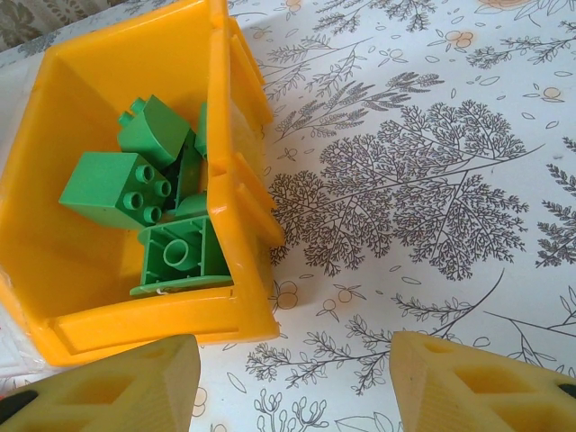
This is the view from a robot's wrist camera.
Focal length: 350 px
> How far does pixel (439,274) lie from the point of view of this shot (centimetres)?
The depth is 16.9 centimetres.
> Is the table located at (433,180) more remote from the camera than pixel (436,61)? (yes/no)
No.
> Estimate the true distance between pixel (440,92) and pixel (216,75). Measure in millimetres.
Around 137 millimetres, point to point.
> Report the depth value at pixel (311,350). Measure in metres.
That's 0.172 metres.
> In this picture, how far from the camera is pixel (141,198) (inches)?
I'd say 7.0 inches.
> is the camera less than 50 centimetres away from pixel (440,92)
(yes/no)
Yes.
